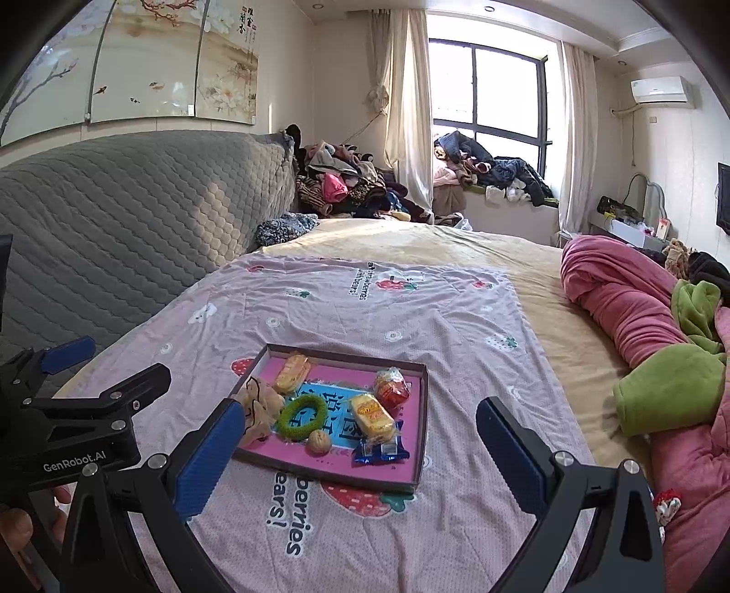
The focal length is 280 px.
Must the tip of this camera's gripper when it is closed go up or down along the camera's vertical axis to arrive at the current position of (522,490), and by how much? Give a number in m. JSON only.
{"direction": "down", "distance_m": 0.020}

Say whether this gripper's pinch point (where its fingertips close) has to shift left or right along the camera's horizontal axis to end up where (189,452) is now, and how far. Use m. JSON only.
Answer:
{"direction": "left", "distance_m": 0.058}

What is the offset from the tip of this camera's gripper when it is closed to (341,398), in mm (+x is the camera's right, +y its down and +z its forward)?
(-36, 94, 318)

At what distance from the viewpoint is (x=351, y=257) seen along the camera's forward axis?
1035 mm

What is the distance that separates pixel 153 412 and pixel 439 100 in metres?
3.65

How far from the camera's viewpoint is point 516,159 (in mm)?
2329

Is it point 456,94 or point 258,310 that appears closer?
point 258,310

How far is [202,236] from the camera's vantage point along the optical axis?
912 mm

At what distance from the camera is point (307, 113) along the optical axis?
6.836ft

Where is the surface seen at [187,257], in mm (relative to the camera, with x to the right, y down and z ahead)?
(-626, -218, 846)

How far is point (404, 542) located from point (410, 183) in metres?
2.46

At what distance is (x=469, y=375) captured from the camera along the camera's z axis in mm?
483

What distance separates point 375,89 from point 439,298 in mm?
2394

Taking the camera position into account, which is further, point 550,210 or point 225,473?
point 550,210

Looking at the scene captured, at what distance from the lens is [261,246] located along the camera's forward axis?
1277 millimetres

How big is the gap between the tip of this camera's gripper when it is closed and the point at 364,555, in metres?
0.24

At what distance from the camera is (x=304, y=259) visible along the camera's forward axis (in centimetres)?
97.9

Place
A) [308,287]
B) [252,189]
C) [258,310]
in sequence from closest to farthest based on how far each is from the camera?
[258,310] < [308,287] < [252,189]

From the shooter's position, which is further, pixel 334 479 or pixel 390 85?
pixel 390 85

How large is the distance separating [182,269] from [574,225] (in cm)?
315.6

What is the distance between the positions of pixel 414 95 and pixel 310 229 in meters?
1.78

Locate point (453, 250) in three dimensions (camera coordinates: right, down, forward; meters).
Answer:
(0.399, -0.301, 1.158)

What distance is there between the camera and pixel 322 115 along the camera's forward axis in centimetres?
218.9

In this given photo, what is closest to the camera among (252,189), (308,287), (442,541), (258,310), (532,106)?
(442,541)

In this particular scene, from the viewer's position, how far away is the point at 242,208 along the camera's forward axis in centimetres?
113.7

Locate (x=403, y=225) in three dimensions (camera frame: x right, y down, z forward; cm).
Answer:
(23.3, -53.4, 152.5)

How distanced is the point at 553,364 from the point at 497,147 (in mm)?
3192
